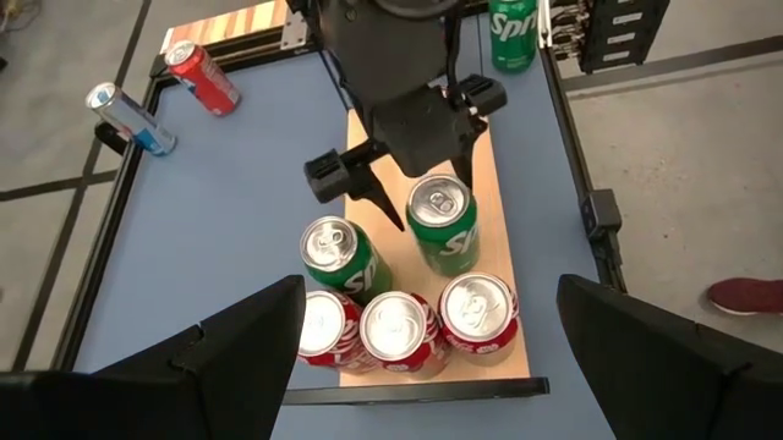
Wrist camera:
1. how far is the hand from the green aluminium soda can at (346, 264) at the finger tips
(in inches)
9.3
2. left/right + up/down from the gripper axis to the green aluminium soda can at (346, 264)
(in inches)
2.1 left / 3.7 down
